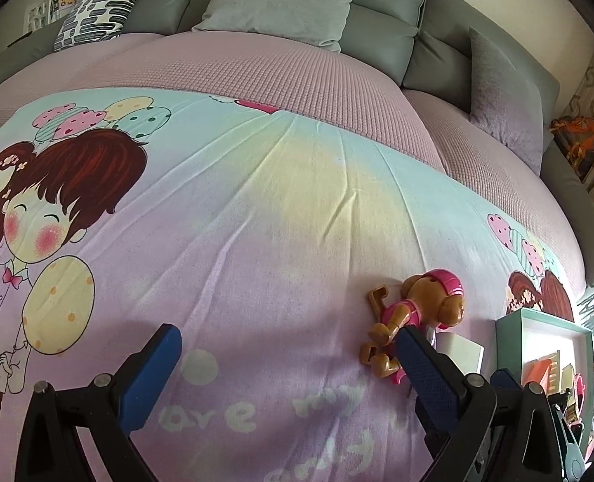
Seen from the camera, the point at (253, 216) lies at a depth of 0.16 metres.
The distance between the lens and the point at (383, 207) is 0.20 metres.
distance from the point at (228, 308) to the point at (383, 207) is roughly 0.14 metres
As the crow flies, the point at (240, 445) to the point at (127, 201) is 0.16 metres.
The distance from the camera to the point at (127, 201) exceeds that to the point at (240, 445) by 0.05 metres.
The distance separating the point at (142, 132) and the point at (253, 216) is roughly 0.14 metres.
From the lens, the point at (142, 132) is about 0.18 metres away.
